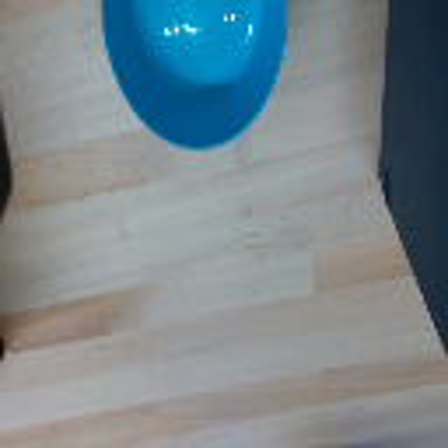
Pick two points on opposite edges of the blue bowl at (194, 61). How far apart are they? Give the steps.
Real span: about 11.3 cm
Edges: (117, 75), (274, 75)
Apparent span = 274 - 117 = 157 px
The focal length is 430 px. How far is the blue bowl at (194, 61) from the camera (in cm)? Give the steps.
Distance = focal length * real span / apparent span = 430 * 11.3 / 157 = 30.9 cm
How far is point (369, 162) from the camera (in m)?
0.36
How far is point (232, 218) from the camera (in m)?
0.38
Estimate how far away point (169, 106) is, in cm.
32.3
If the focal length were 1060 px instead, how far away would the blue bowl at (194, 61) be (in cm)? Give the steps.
Distance = focal length * real span / apparent span = 1060 * 11.3 / 157 = 76.3 cm
